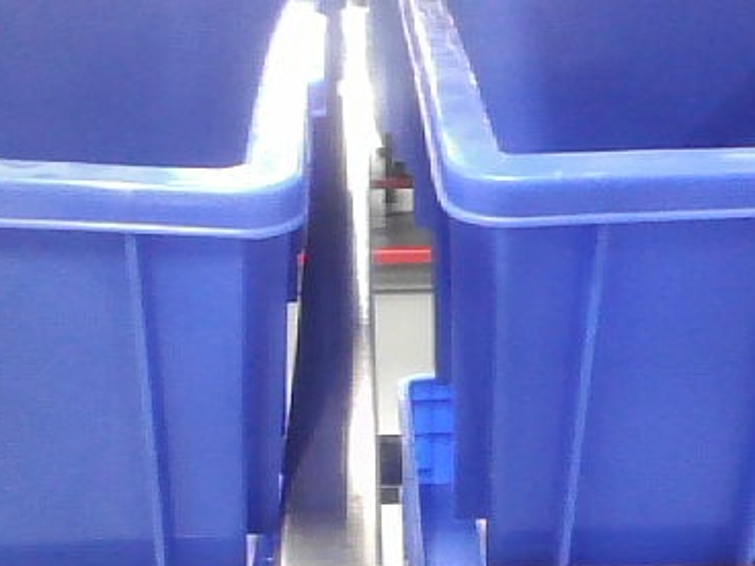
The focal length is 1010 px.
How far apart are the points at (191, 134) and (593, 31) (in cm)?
29.6
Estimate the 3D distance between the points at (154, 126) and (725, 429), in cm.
40.7
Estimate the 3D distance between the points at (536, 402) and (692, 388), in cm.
5.1
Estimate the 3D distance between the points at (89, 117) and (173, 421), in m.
0.338
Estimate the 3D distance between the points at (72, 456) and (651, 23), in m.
0.545
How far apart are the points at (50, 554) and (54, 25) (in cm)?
35.4
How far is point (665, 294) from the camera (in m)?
0.310
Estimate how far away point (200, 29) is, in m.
0.577
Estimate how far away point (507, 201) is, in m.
0.277
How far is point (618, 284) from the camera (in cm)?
30.8
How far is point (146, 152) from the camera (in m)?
0.609
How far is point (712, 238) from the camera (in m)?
0.303
